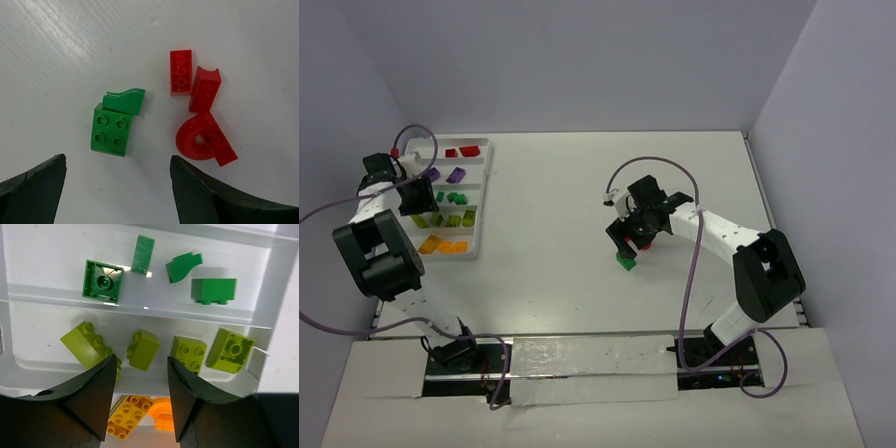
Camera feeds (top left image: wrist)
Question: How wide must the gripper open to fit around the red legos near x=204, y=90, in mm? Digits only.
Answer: 18

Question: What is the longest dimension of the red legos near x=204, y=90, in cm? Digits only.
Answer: 3.2

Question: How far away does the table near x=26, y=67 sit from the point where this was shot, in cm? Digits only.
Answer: 19.1

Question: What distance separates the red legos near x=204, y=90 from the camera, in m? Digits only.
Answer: 0.164

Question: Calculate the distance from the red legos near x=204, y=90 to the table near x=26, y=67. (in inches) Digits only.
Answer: 6.0

